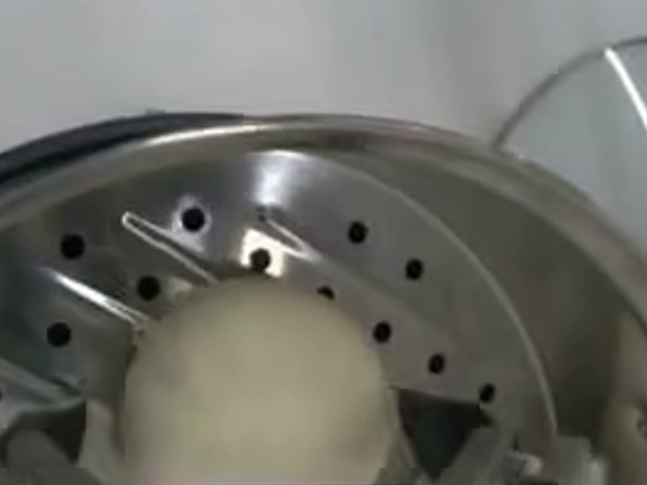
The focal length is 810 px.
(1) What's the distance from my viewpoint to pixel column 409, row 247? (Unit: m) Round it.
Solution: About 0.27 m
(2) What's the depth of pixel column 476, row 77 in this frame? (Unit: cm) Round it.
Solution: About 45 cm
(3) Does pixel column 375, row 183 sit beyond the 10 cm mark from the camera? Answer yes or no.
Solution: Yes
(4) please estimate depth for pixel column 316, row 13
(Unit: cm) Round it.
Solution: About 40 cm
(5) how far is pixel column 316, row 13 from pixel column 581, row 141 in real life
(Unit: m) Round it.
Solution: About 0.18 m
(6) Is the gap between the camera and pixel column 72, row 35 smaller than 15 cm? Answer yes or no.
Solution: No
